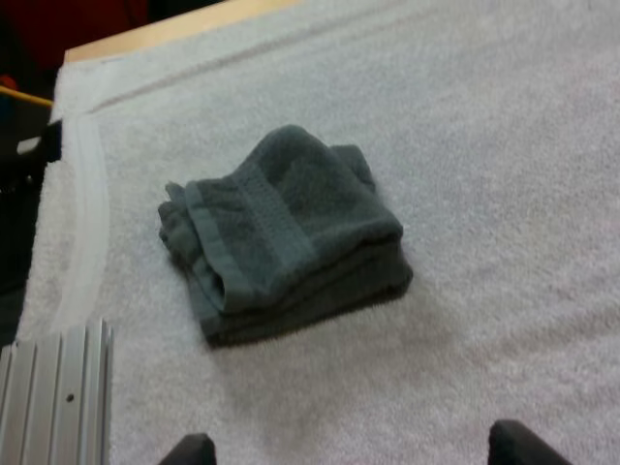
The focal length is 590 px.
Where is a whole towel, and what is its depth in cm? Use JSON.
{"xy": [285, 242], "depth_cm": 38.7}
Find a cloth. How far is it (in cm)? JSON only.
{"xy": [479, 107], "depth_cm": 44.6}
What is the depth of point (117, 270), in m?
0.438
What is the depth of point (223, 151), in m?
0.482
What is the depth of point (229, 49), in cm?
55.2
